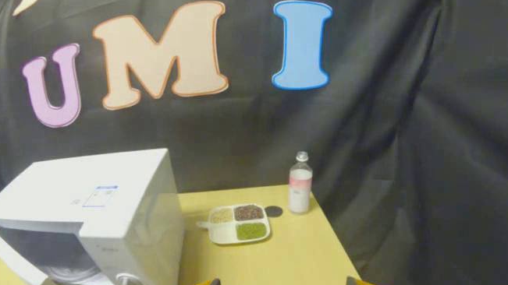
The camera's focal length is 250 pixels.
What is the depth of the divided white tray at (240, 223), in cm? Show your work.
True size ~ 16.7 cm
Edge pixels: (206, 227), (269, 221)
Size in the image = sqrt((269 - 206)**2 + (227 - 221)**2) = 63 px
Distance from the camera = focal length * true size / size in the image = 250 * 16.7 / 63 = 66.3 cm
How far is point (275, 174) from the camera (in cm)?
78.4
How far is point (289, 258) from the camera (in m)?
0.544
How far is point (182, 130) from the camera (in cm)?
64.1
